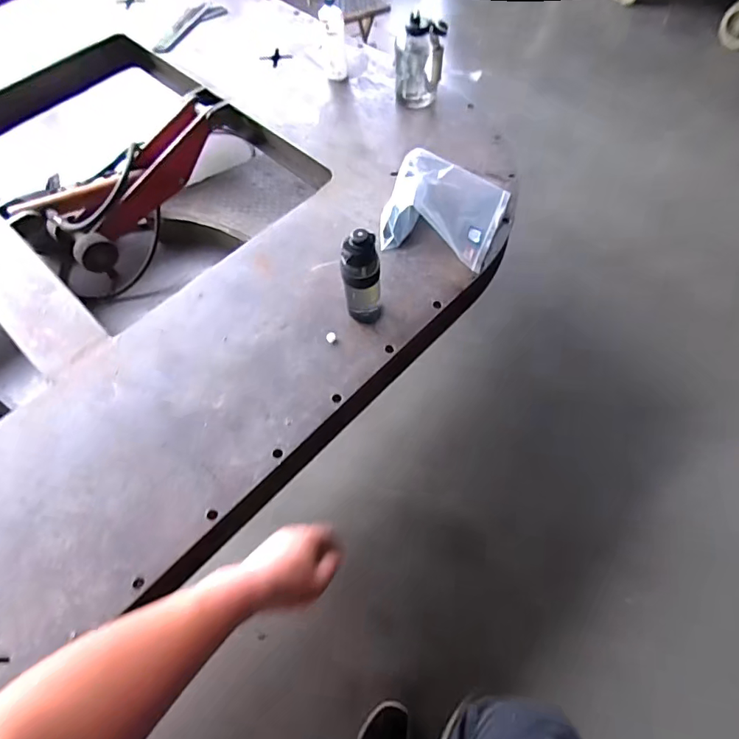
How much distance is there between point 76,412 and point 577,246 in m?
1.653

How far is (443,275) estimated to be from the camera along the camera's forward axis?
3.619 feet

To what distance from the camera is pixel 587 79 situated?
7.772 feet

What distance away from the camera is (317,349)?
105.0 cm

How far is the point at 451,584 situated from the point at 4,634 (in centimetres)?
108.4

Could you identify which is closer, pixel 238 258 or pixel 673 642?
pixel 238 258

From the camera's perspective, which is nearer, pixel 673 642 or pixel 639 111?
pixel 673 642

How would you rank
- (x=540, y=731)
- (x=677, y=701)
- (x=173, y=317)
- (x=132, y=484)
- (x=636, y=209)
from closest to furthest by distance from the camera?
(x=540, y=731), (x=132, y=484), (x=173, y=317), (x=677, y=701), (x=636, y=209)

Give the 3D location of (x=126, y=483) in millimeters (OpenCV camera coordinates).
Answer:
(-461, 216, 926)

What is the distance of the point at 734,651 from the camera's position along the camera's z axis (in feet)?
4.494

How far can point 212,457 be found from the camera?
938 millimetres

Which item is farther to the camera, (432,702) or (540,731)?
(432,702)

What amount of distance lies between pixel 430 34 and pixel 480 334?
0.996 m

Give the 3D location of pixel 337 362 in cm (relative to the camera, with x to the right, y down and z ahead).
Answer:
(-6.8, -1.5, 103.0)

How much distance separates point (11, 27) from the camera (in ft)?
5.213

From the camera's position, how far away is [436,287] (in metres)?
1.091

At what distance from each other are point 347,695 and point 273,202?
5.529ft

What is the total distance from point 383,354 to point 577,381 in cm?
107.1

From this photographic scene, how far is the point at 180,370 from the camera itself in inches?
40.71

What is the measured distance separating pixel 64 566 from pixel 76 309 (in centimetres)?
56.5

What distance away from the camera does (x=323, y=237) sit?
1.176m

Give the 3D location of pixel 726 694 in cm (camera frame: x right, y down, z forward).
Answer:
(98.4, 89.5, 131.9)

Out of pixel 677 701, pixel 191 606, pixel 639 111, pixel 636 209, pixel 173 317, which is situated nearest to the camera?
pixel 191 606
